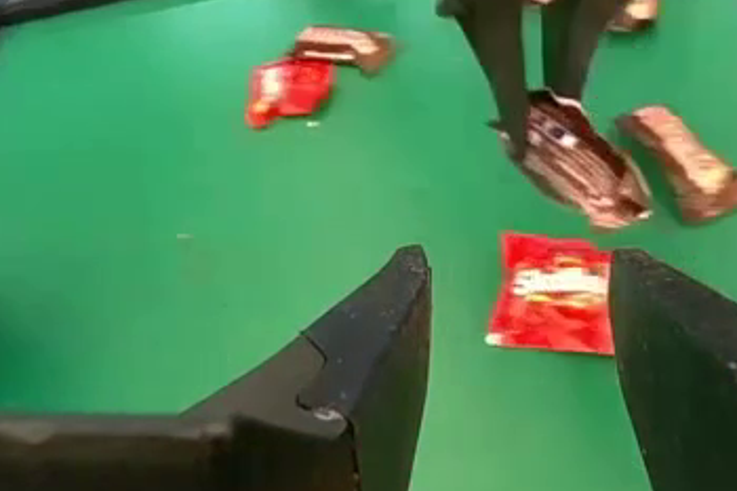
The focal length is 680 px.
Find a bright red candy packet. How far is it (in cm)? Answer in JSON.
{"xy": [548, 317], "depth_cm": 37.0}
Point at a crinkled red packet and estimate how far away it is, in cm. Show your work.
Location: (291, 83)
Endpoints: (249, 100), (333, 75)
Span in the image = √((333 − 249)² + (100 − 75)²) = 88 px
Real span ≈ 7.1 cm
Distance from the camera = focal length × real span ÷ span in the image = 680 × 7.1 ÷ 88 = 54.9 cm
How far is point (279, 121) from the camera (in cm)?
53.2
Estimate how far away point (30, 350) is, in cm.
43.0
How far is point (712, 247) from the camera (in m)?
0.39
